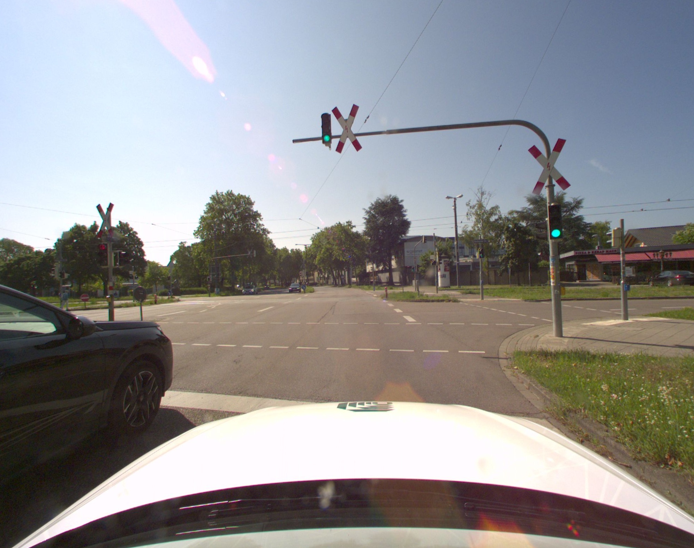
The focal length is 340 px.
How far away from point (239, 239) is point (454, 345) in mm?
55167

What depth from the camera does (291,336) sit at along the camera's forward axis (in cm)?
941

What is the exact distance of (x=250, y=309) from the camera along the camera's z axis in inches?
750

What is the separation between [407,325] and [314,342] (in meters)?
3.62

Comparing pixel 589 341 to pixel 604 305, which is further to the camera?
pixel 604 305

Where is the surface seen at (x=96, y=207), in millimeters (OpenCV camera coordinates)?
(-9102, -2391, 12682)

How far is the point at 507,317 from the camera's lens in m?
11.8

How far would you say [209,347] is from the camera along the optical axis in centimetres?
795

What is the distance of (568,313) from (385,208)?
179ft

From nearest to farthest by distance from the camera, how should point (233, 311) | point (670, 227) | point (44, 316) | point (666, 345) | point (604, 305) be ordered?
point (44, 316) < point (666, 345) < point (604, 305) < point (233, 311) < point (670, 227)

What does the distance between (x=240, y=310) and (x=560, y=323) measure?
15244mm

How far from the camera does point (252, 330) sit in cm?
1037

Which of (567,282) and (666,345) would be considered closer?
(666,345)

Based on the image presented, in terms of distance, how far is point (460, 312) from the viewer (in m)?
13.5

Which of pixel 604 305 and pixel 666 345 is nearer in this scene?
pixel 666 345

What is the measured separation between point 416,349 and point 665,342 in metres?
5.24

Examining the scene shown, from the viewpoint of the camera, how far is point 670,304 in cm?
1342

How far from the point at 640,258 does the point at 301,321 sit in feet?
137

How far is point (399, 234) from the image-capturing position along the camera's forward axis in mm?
64287

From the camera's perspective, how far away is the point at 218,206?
58.0 meters

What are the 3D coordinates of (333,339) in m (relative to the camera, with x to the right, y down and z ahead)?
(-0.32, 1.64, 8.59)

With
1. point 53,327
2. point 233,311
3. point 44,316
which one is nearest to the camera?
point 53,327

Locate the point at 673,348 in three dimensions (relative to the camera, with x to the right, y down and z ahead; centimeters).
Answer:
(631, 142, 627)
